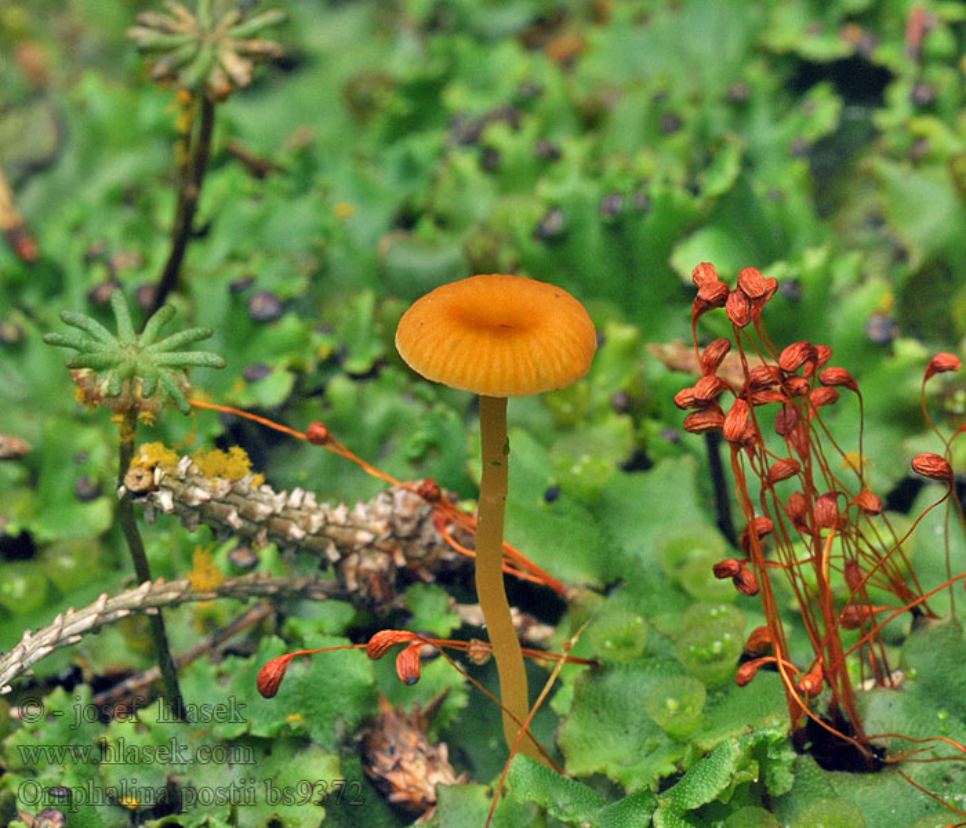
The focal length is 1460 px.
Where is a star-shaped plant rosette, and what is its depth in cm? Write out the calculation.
Location: (133, 359)
Endpoints: (44, 341), (222, 367)
Span in pixels = √((222 − 44)² + (367 − 341)²) = 180 px
Physical span ≈ 1.5 cm
Distance = focal length × physical span ÷ span in pixels = 1460 × 1.5 ÷ 180 = 12.2 cm
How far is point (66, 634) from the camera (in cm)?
11.9
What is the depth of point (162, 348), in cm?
12.2
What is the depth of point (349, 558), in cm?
13.5
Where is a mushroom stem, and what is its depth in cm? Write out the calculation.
Location: (496, 573)
Endpoints: (485, 396), (512, 747)
Span in pixels = √((512 − 485)² + (747 − 396)²) = 352 px
Physical span ≈ 2.8 cm
Distance = focal length × physical span ÷ span in pixels = 1460 × 2.8 ÷ 352 = 11.6 cm
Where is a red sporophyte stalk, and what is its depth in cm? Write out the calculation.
Location: (416, 665)
Endpoints: (267, 663), (592, 665)
Span in pixels = √((592 − 267)² + (665 − 663)²) = 325 px
Physical span ≈ 2.5 cm
Distance = focal length × physical span ÷ span in pixels = 1460 × 2.5 ÷ 325 = 11.2 cm
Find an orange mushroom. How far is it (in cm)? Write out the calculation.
Location: (500, 369)
Endpoints: (496, 273), (512, 745)
Span in pixels = √((512 − 496)² + (745 − 273)²) = 472 px
Physical span ≈ 3.5 cm
Distance = focal length × physical span ÷ span in pixels = 1460 × 3.5 ÷ 472 = 10.8 cm
